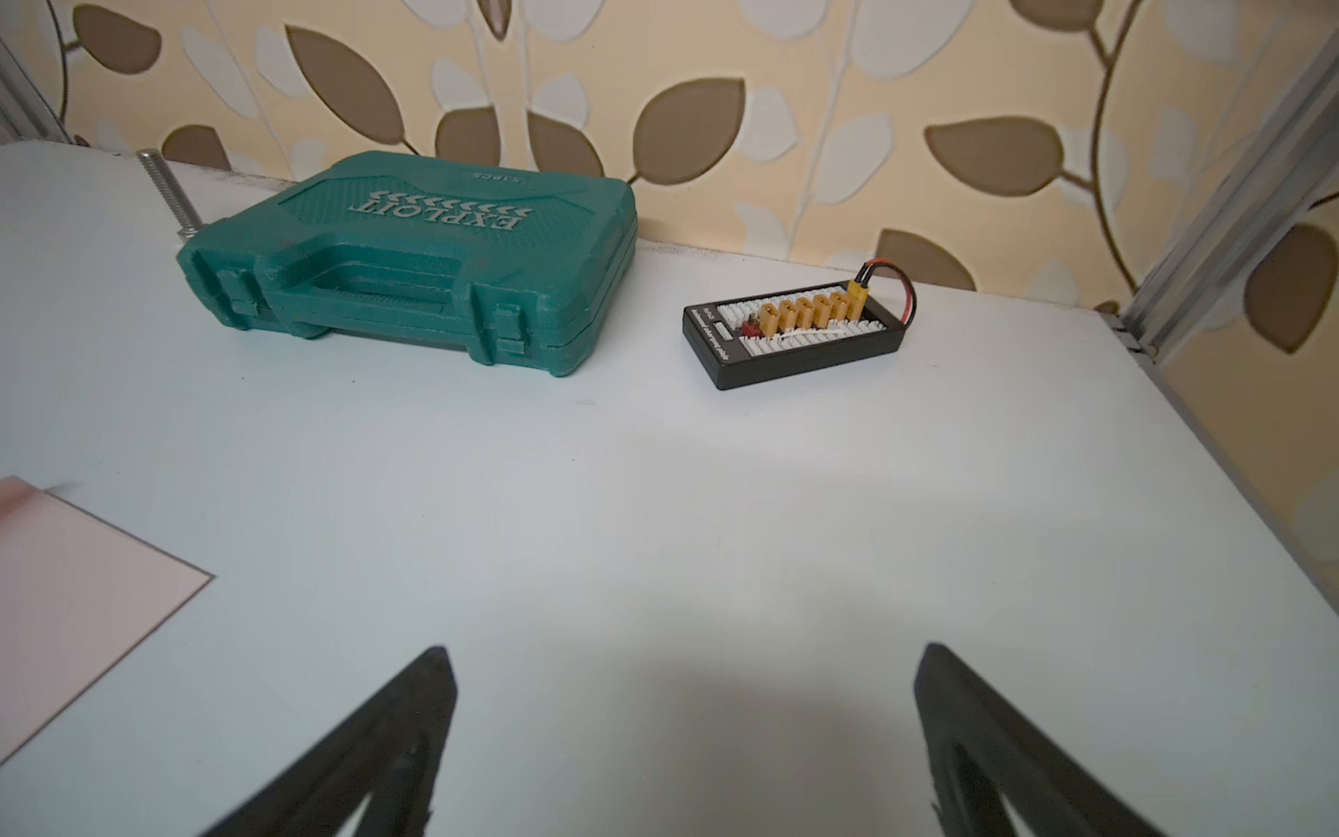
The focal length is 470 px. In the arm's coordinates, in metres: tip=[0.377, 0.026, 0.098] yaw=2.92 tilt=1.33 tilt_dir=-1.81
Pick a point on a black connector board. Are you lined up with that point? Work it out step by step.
Black connector board: pixel (793, 329)
Going straight down, the gripper lands at: (662, 797)
Gap right in the image ≈ 0.080 m
Gap up in the image ≈ 0.233 m
Image right, in the arm's axes = (cos(yaw), sin(yaw)) = (cos(2.92), sin(2.92)) = (-0.976, 0.220)
Image up, in the arm's axes = (-sin(yaw), cos(yaw)) = (-0.220, -0.976)
Move = gap right · image right + gap up · image up = 0.080 · (-0.976, 0.220) + 0.233 · (-0.220, -0.976) = (-0.129, -0.210) m
New position = tip + move = (0.377, 0.026) + (-0.129, -0.210) = (0.248, -0.184) m
Distance to move = √((-0.129)² + (-0.210)²) = 0.246 m
Lined up (within 0.02 m)? 0.246 ≥ 0.02, so no
